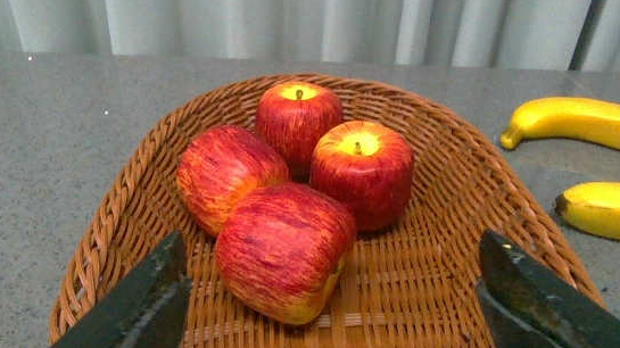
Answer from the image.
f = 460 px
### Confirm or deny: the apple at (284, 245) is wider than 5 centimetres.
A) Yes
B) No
A

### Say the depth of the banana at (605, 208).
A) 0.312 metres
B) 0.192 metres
A

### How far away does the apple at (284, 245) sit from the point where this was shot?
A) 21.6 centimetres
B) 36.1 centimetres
A

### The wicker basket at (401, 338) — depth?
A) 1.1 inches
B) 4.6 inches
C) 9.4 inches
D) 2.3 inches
C

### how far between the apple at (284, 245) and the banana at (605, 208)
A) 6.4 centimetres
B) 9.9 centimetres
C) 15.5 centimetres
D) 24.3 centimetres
D

